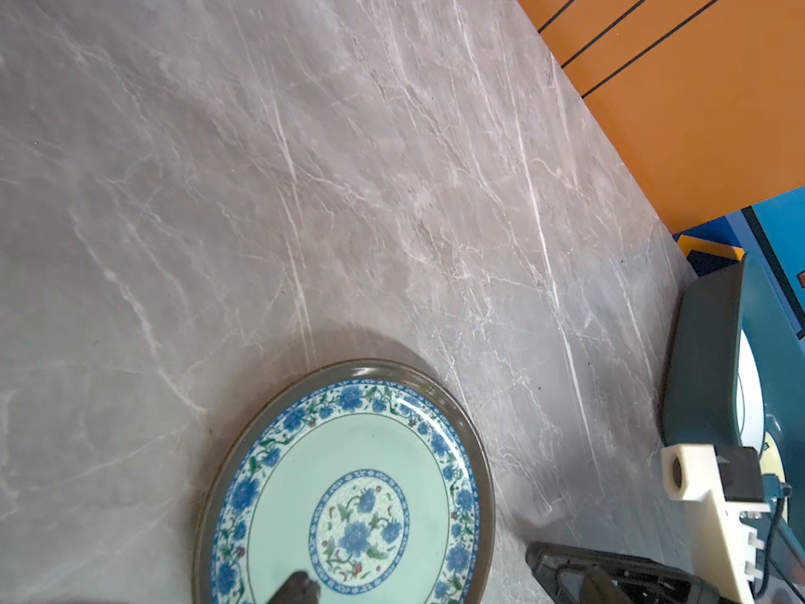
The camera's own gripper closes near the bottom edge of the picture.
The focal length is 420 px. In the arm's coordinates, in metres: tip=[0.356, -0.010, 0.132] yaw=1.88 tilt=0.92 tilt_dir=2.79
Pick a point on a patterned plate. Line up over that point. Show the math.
Patterned plate: at (353, 491)
Spot straight below the gripper: (274, 529)
Gap right in the image ≈ 0.037 m
Gap up in the image ≈ 0.012 m
Image right, in the arm's axes = (cos(yaw), sin(yaw)) = (cos(1.88), sin(1.88)) = (-0.304, 0.953)
Image up, in the arm's axes = (-sin(yaw), cos(yaw)) = (-0.953, -0.304)
Move = gap right × image right + gap up × image up = 0.037 × (-0.304, 0.953) + 0.012 × (-0.953, -0.304) = (-0.023, 0.032) m
New position = tip + move = (0.356, -0.010) + (-0.023, 0.032) = (0.333, 0.022) m
Length of the move = √((-0.023)² + 0.032²) = 0.039 m
Already lined up (within 0.02 m)? 0.039 ≥ 0.02, so no
